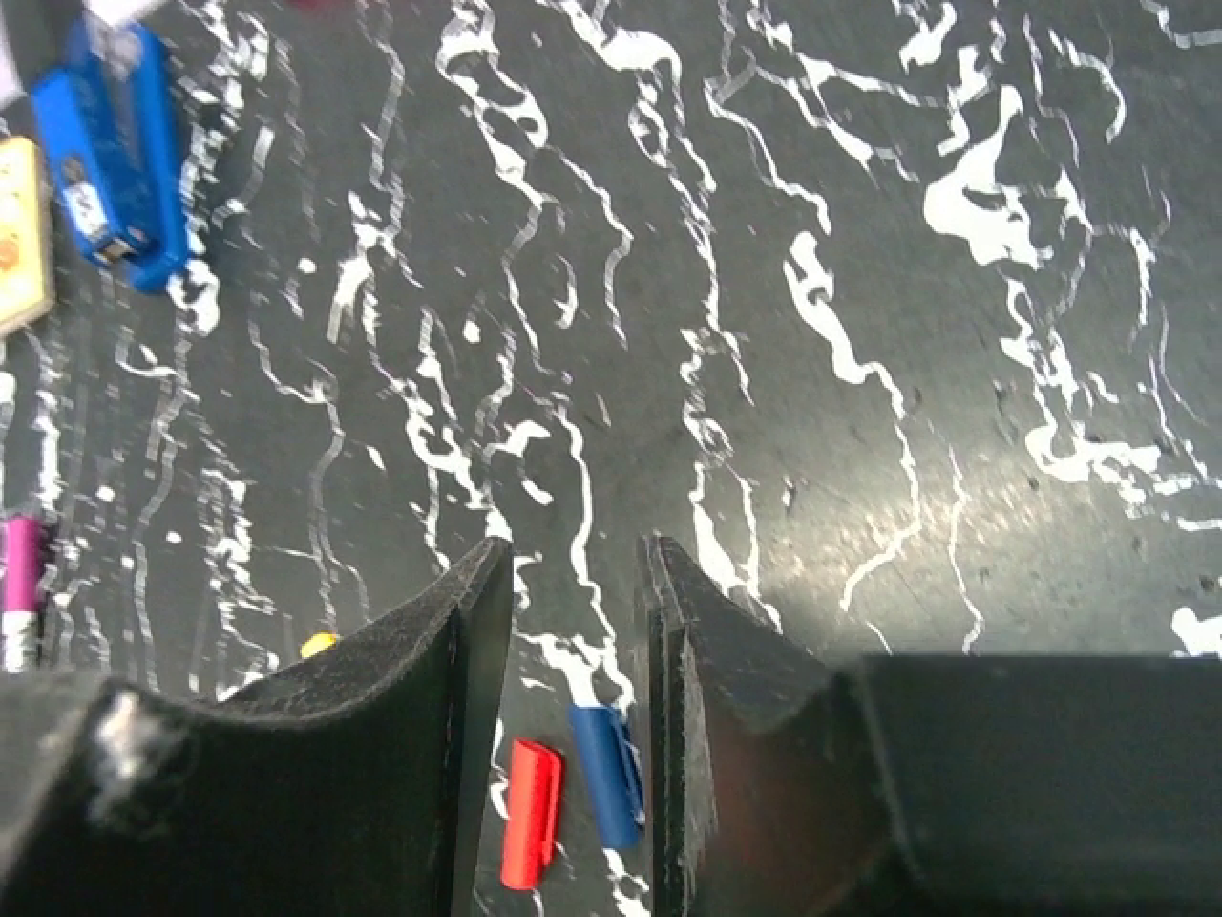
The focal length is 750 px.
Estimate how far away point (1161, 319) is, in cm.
20.4
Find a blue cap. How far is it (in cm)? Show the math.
Pixel: (608, 765)
Endpoints: (594, 708), (629, 847)
Size in the image = √((629 − 594)² + (847 − 708)²) = 143 px
Real size ≈ 4.0 cm
Distance = focal length × real size / size in the image = 750 × 4.0 / 143 = 21.0 cm
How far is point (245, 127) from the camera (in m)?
0.345
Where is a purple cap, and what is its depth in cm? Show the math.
Pixel: (23, 533)
Endpoints: (22, 610), (24, 517)
Size in the image = √((24 − 22)² + (610 − 517)²) = 93 px
Real size ≈ 4.1 cm
Distance = focal length × real size / size in the image = 750 × 4.1 / 93 = 33.1 cm
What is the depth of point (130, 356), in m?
0.340
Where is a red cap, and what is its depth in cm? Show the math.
Pixel: (537, 768)
Endpoints: (508, 813), (555, 817)
Size in the image = √((555 − 508)² + (817 − 813)²) = 47 px
Real size ≈ 1.5 cm
Distance = focal length × real size / size in the image = 750 × 1.5 / 47 = 23.9 cm
